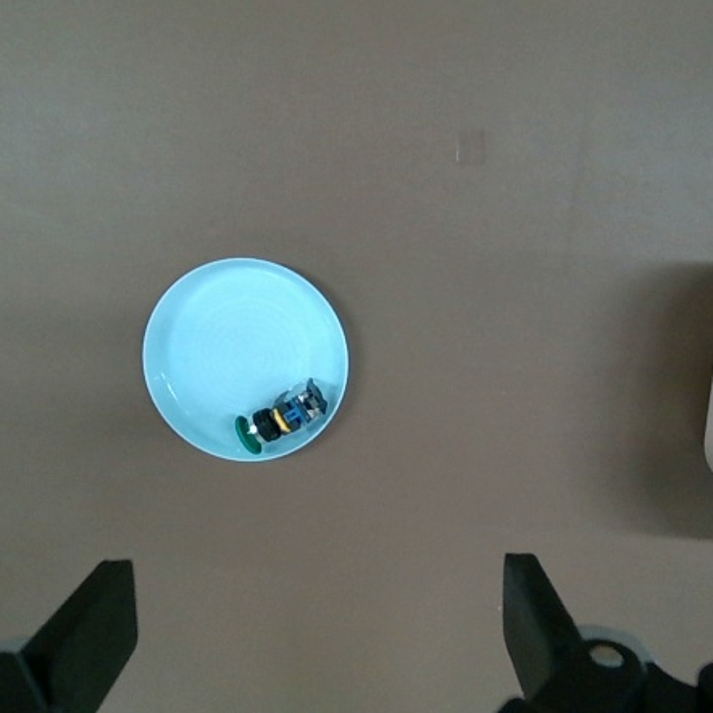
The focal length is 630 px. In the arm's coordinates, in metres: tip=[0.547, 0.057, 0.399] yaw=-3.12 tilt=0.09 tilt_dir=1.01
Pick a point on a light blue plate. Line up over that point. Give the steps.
Light blue plate: pixel (241, 329)
Where the gripper would land: (374, 328)
Error right in the image ≈ -0.121 m
Error up in the image ≈ 0.001 m
Image right, in the arm's axes = (cos(yaw), sin(yaw)) = (cos(-3.12), sin(-3.12)) = (-1.000, -0.022)
Image up, in the arm's axes = (-sin(yaw), cos(yaw)) = (0.022, -1.000)
Move = error right × image right + error up × image up = -0.121 × (-1.000, -0.022) + 0.001 × (0.022, -1.000) = (0.121, 0.002) m
Target = tip + move = (0.547, 0.057) + (0.121, 0.002) = (0.668, 0.059) m
Distance to move = √(0.121² + 0.002²) = 0.121 m
Lined up already (within 0.02 m)? 0.121 ≥ 0.02, so no
